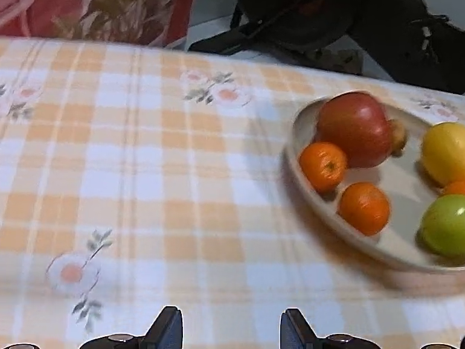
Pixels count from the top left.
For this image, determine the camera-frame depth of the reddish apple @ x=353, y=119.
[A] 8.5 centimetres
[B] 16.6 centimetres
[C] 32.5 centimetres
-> C
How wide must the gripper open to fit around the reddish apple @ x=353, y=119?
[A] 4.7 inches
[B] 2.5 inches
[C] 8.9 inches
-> B
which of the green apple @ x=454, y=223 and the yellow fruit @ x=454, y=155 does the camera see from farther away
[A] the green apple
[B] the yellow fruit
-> B
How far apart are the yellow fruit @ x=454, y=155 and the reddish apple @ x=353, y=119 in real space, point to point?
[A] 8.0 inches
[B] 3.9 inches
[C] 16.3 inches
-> B
